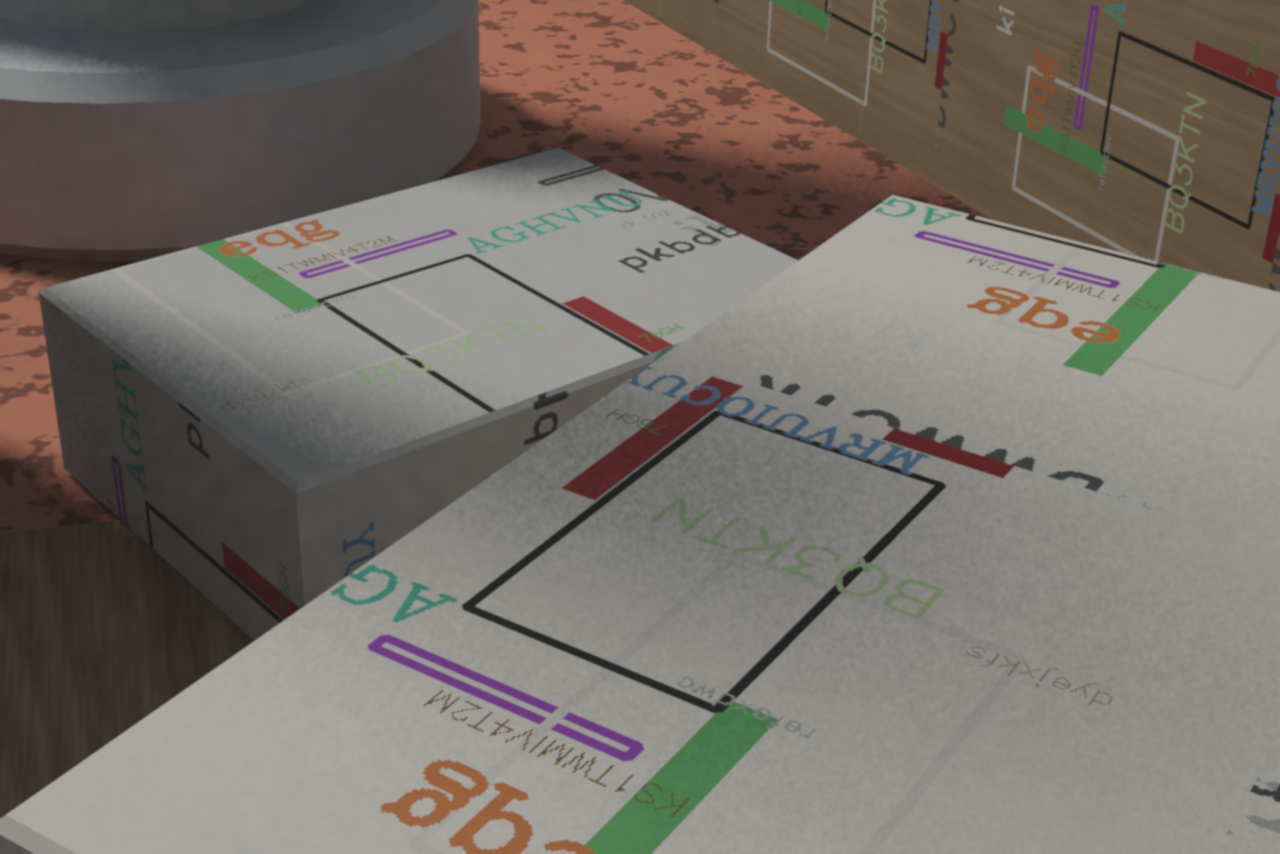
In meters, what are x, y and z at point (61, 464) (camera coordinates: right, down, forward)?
(-0.084, 0.005, 0.273)

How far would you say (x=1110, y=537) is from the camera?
0.140 metres

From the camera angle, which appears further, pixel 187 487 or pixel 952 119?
pixel 952 119

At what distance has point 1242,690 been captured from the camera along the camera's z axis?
0.124m

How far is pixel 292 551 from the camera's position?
0.716 ft

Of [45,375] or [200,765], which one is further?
[45,375]

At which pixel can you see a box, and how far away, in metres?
(369, 363), 0.239 metres

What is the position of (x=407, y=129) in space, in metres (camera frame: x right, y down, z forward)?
(-0.043, -0.055, 0.349)

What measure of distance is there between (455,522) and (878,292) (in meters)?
0.056

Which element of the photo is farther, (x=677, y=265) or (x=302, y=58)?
(x=302, y=58)

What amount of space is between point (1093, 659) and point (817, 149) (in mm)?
276

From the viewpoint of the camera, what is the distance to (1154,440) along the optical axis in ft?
0.503

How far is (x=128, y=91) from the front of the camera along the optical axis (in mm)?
318

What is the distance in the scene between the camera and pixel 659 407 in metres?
0.156

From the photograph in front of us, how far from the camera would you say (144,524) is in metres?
0.252

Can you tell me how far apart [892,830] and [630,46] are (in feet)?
1.175

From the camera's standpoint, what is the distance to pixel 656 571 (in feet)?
0.442

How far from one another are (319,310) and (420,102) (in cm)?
10.8
